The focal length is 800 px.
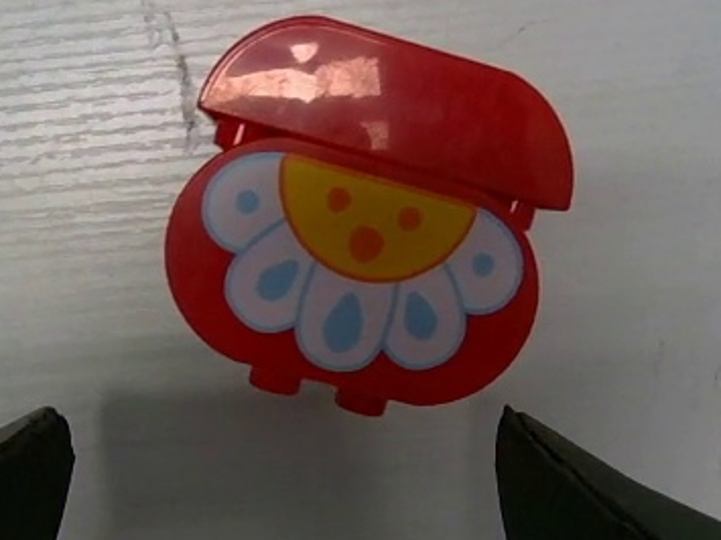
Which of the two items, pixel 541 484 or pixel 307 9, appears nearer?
pixel 541 484

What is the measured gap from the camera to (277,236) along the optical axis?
130 mm

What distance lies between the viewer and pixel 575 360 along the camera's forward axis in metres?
0.173

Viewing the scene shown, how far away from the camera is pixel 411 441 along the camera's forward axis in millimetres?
170

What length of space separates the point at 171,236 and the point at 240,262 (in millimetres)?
12

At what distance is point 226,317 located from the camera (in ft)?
0.431

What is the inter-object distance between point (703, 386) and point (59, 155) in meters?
0.144

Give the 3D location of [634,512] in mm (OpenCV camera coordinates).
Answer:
(33, 30, 96)

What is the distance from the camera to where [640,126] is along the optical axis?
0.555 feet

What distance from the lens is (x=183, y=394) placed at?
0.164m

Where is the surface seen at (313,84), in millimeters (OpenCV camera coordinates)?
(-8, -29, 130)

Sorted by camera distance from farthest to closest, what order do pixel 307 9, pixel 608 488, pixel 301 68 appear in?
1. pixel 307 9
2. pixel 301 68
3. pixel 608 488

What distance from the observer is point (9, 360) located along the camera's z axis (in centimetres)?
15.9

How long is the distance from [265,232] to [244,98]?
21 millimetres

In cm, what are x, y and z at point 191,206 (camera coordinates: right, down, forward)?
(-2.7, -1.0, 12.9)

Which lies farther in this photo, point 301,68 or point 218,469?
point 218,469

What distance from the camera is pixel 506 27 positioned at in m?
0.164

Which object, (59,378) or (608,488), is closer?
(608,488)

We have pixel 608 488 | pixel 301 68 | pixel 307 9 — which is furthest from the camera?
pixel 307 9

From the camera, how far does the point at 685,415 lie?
17.7cm

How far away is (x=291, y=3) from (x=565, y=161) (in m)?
0.063
